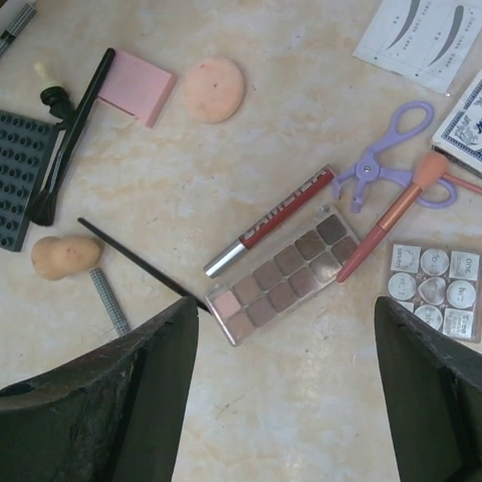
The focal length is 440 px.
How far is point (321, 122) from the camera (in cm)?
35.5
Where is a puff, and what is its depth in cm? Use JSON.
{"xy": [212, 89], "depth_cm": 36.8}
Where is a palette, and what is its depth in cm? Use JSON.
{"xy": [283, 273], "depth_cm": 34.6}
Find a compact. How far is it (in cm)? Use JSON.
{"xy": [136, 88], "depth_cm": 39.0}
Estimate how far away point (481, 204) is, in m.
0.32
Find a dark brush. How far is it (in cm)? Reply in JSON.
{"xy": [72, 131], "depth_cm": 39.6}
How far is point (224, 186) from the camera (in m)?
0.37
